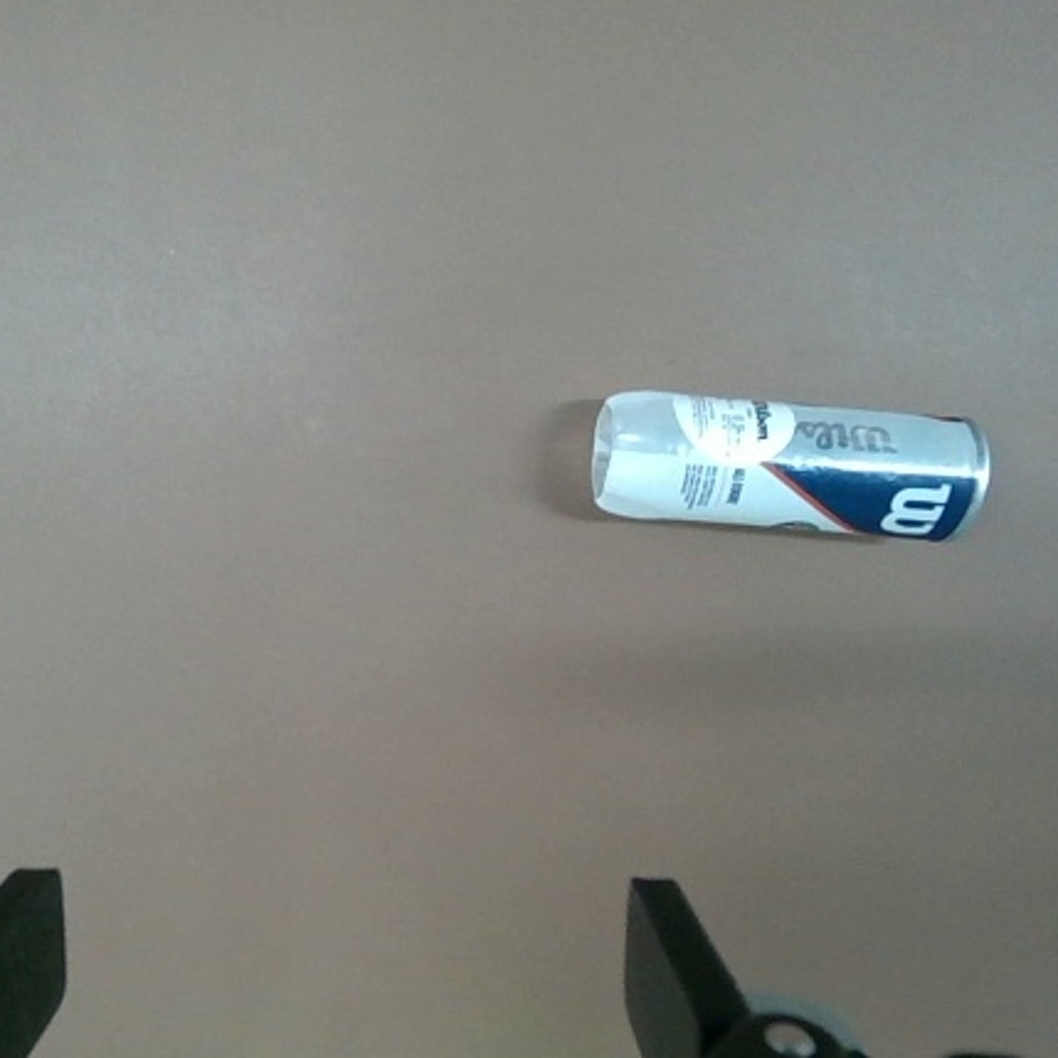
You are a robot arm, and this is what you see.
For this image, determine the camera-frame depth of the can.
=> 0.537m.
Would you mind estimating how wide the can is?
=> 0.071m.
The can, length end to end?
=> 0.221m.
